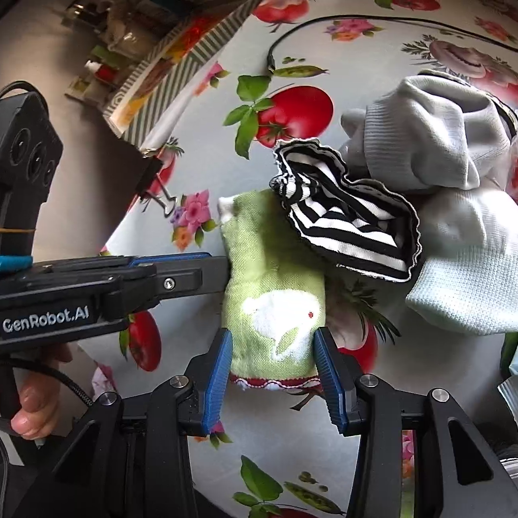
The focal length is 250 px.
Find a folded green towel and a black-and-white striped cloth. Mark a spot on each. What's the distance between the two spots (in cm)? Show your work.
Folded green towel: pixel (270, 286), depth ≈ 12.3 cm
Black-and-white striped cloth: pixel (350, 226), depth ≈ 10.9 cm
Gap in the image plane ≈ 4.7 cm
Depth gap = 12.3 − 10.9 = 1.4 cm
Straight-line distance = √(gap in the image plane² + depth gap²) = √(4.7² + 1.4²) = 4.9 cm
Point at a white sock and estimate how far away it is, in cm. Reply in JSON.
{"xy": [478, 275], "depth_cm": 7.6}
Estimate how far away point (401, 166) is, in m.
0.092
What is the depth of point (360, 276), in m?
0.132
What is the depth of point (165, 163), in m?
0.235
